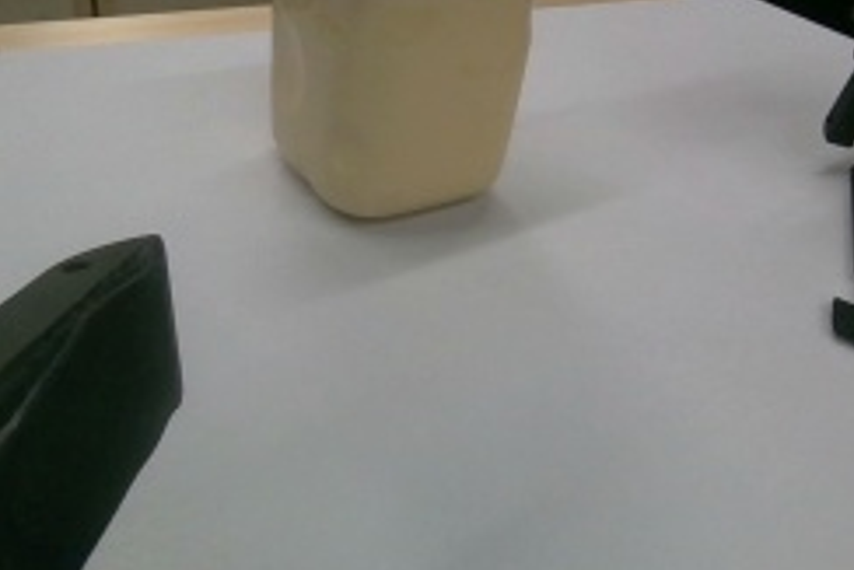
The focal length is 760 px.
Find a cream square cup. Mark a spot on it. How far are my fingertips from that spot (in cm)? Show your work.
Where the fingertips would meet: at (525, 257), depth ≈ 11.2 cm
Cream square cup: at (400, 12), depth ≈ 24.7 cm
Ahead = object depth - fingertip depth = 24.7 - 11.2 = 13.5 cm
Right of the fingertips ≈ -2.8 cm
Down from the fingertips ≈ -7.2 cm
Distance = √(ahead² + right² + down²) = √(13.5² + (-2.8)² + (-7.2)²) = 15.6 cm
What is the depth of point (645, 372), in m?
0.248
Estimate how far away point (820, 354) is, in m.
0.269
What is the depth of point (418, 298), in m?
0.263
